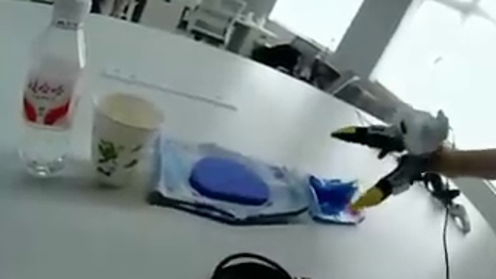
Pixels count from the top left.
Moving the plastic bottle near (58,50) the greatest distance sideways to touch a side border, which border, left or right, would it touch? right
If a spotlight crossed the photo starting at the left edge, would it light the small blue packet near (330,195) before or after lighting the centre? after
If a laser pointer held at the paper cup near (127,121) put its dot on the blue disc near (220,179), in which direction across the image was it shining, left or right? right
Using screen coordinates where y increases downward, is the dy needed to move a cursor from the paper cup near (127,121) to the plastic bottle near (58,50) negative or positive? negative
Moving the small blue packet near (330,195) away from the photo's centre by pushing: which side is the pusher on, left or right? left
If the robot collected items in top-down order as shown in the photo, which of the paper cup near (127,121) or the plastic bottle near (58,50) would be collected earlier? the plastic bottle
